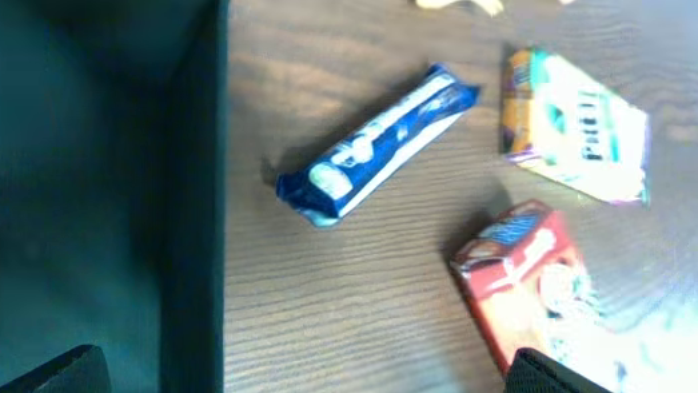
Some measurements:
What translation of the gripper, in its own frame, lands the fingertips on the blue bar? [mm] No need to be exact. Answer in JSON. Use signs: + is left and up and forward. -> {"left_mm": -39, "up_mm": 9, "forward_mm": 140}
